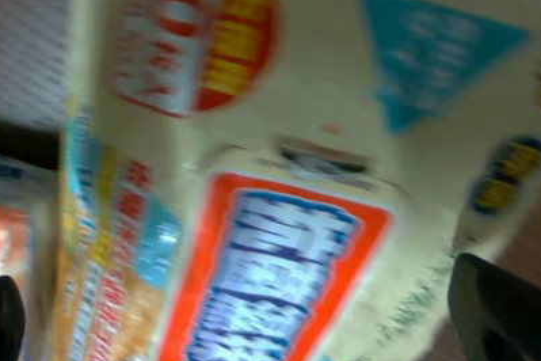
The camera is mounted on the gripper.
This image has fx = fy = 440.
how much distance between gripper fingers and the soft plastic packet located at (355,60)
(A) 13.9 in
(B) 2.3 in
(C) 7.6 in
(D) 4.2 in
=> B
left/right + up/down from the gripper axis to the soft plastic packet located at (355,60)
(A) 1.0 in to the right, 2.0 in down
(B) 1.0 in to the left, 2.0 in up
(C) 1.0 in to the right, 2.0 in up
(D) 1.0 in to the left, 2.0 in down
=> C
